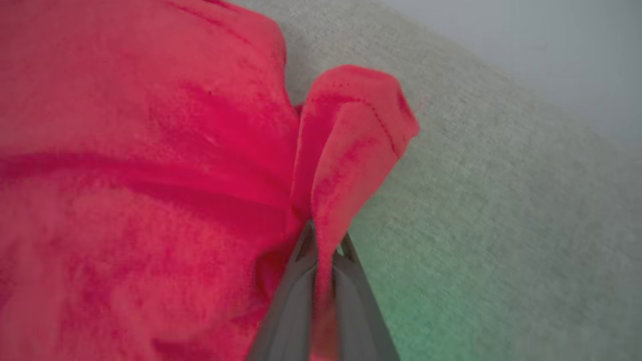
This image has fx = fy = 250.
Query: Tell me how far it is between the grey fabric seen at (501, 200) and pixel (505, 296). Use cm.
Result: 4.4 cm.
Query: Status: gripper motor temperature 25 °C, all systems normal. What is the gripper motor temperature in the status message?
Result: The gripper motor temperature is 25 °C.
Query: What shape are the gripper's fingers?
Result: Tapered, narrowing towards the tips
Query: How far away from the viewer does the grey fabric seen at (501, 200) sit in cm?
Result: 11.6 cm.
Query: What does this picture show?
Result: A gripper is pinching a fold of pinkish-red cloth that lies on a grey surface.
Query: how far away is pixel (469, 311) from the camera in this shot
Use cm.
Result: 10.4 cm.
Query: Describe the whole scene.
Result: A soft, bright pinkish-red cloth lies bunched and creased over a grey, fabric-like surface. Two dark gripper fingers at the bottom are pinching part of it, and a folded flap with a stitched edge sticks up above them. The grey surface has a faint green tint near the bottom.
Query: Does pixel (447, 328) appear deeper in the image than pixel (68, 45)?
Result: Nope.
